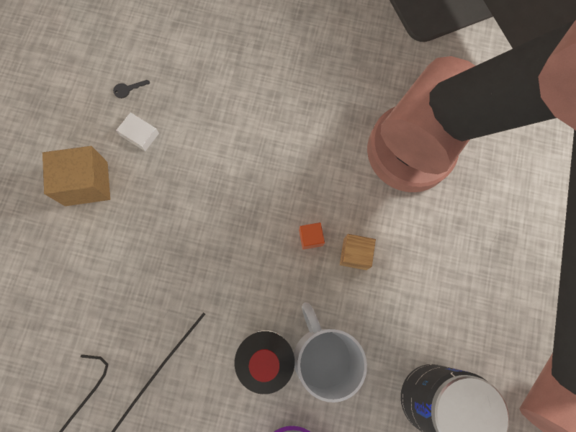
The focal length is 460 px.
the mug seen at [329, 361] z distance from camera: 60.1 cm
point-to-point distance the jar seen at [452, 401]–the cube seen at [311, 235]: 25.5 cm
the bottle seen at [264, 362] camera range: 45.4 cm
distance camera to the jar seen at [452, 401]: 48.0 cm
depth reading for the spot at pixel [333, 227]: 64.6 cm
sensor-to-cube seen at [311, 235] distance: 61.3 cm
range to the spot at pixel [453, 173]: 67.2 cm
